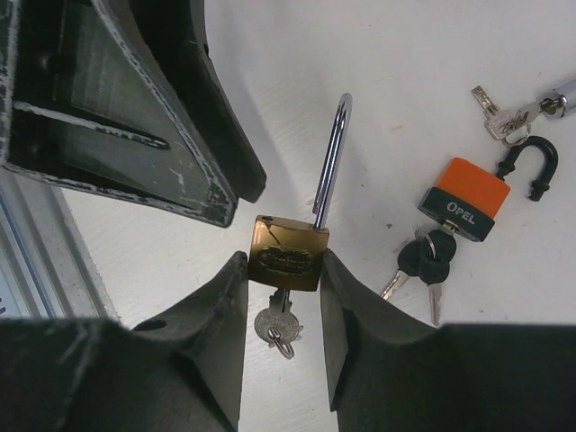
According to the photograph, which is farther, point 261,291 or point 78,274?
point 78,274

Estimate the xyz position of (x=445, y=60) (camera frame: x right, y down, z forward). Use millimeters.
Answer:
(112, -113, 250)

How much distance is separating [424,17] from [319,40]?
0.078 meters

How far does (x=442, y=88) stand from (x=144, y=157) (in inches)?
8.49

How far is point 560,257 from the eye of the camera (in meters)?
0.235

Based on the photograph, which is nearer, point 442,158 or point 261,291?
point 442,158

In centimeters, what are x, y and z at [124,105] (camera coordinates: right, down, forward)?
(-5.9, -4.0, 12.4)

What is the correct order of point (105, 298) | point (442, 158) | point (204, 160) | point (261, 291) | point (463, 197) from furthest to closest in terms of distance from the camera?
point (105, 298) > point (261, 291) > point (442, 158) > point (463, 197) > point (204, 160)

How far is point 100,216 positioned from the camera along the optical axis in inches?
11.72

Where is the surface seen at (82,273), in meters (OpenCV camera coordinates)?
(-0.181, 0.048, 0.304)

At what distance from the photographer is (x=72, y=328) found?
34mm

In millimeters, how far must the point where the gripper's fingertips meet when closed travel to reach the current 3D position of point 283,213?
122

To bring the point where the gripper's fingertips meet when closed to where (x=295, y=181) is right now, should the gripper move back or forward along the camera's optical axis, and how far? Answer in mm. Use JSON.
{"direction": "forward", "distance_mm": 119}

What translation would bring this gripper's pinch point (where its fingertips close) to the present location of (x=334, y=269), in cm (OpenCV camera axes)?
(1.7, 0.0, -2.9)

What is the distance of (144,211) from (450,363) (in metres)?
0.288

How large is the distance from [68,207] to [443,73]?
32.4 centimetres

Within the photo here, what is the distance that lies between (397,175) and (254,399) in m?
0.202

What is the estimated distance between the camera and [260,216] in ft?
0.477

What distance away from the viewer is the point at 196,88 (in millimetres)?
173

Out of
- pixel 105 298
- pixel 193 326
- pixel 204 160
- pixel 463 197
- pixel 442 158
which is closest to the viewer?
pixel 193 326

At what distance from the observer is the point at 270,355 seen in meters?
0.269

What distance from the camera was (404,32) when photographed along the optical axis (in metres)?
0.255

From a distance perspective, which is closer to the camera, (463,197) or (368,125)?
(463,197)

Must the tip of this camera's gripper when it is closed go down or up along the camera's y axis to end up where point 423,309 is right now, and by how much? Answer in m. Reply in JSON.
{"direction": "down", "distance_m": 0.047}

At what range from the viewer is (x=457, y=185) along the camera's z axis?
0.228 m

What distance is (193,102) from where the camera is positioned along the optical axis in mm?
174

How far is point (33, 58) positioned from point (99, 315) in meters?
0.246
